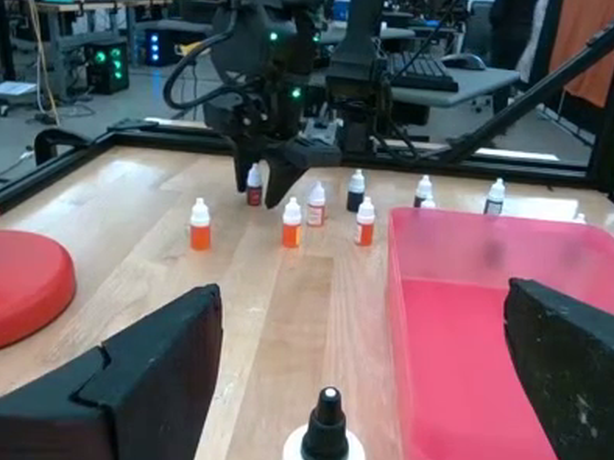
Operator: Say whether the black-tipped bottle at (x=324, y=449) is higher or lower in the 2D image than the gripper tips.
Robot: The black-tipped bottle at (x=324, y=449) is lower in the 2D image.
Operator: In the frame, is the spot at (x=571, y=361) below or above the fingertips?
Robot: The spot at (x=571, y=361) appears below the fingertips in the frame.
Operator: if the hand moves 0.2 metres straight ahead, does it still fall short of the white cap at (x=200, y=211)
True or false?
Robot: True
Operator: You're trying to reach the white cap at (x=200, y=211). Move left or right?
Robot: left
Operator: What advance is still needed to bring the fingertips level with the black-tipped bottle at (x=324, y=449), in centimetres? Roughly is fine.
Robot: I'd say 3 centimetres.
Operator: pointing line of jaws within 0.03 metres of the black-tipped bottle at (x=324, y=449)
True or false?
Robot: False
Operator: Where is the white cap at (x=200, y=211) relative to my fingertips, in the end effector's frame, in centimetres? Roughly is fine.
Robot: It's 13 centimetres left, 12 centimetres down and 38 centimetres forward in the gripper's frame.
